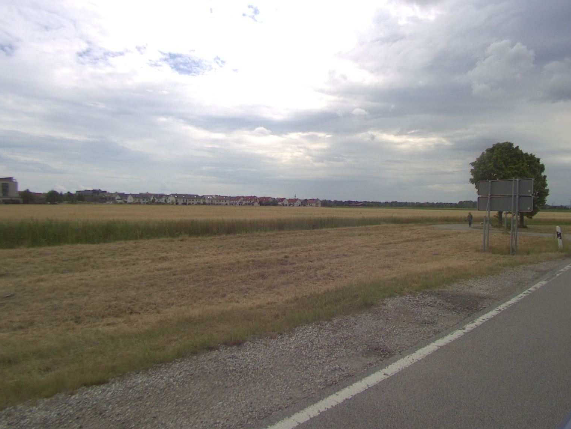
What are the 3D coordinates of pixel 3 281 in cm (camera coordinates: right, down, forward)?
(-589, 135, 791)

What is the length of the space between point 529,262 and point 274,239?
1071 cm

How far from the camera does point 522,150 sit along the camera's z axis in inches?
1397

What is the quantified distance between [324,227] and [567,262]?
1788 centimetres

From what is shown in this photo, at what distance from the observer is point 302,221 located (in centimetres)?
2847

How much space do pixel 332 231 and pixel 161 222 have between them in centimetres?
1080

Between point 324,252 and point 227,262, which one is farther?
point 324,252

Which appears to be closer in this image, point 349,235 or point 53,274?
point 53,274

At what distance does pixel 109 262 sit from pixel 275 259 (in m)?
4.81

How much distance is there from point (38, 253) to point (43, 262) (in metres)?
1.88

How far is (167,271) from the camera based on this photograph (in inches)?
366

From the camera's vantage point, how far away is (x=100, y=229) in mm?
17087

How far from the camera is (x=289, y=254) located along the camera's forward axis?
13.0m

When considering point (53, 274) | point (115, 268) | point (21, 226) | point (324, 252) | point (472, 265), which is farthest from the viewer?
point (21, 226)

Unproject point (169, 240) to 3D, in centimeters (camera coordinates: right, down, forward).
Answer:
(-524, 112, 1690)

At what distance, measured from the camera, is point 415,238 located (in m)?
20.4

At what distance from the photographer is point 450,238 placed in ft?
66.2

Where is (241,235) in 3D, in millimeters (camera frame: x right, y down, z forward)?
(-2335, 1076, 19722)

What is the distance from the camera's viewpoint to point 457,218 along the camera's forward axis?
50.2 metres

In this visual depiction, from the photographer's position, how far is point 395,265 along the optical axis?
1066 centimetres

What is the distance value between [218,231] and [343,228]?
9754 mm

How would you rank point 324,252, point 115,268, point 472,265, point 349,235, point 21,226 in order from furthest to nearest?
point 349,235 → point 21,226 → point 324,252 → point 472,265 → point 115,268

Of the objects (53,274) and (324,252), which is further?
(324,252)
